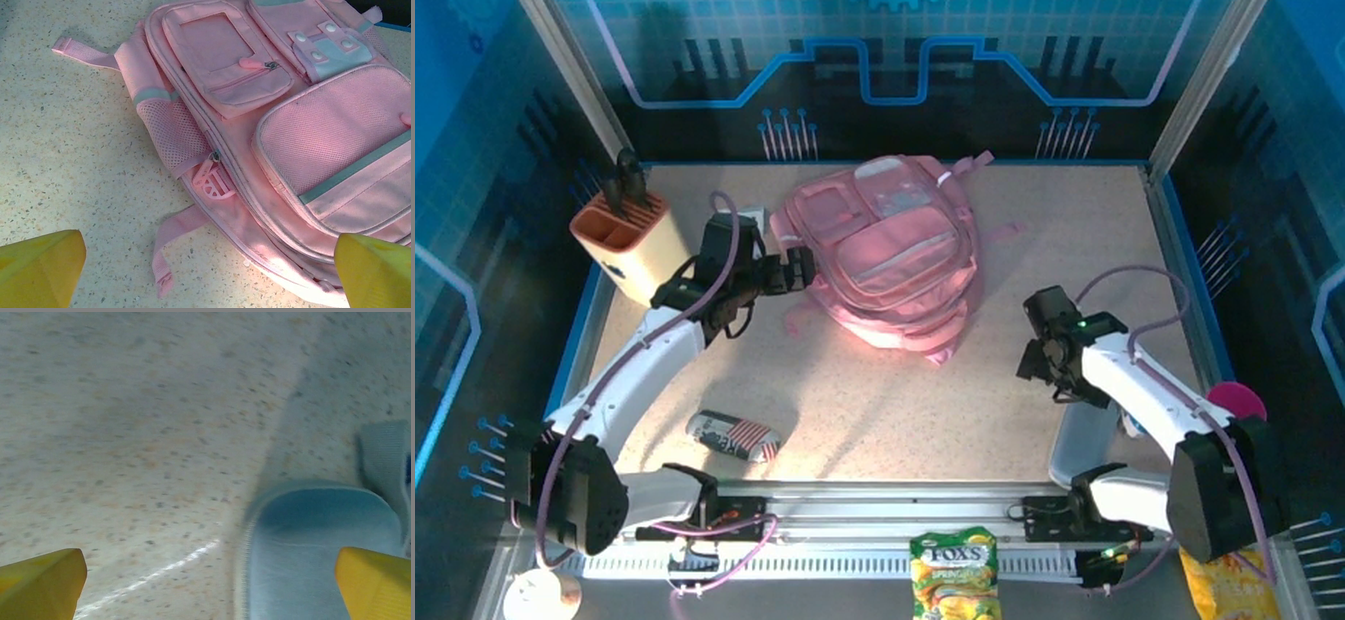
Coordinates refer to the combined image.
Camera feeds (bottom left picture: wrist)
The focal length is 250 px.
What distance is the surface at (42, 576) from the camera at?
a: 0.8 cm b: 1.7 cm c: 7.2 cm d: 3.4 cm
c: 7.2 cm

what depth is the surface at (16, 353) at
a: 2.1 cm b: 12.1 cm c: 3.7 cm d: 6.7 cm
b: 12.1 cm

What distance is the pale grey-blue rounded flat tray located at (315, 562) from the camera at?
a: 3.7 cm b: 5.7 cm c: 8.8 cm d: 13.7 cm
d: 13.7 cm

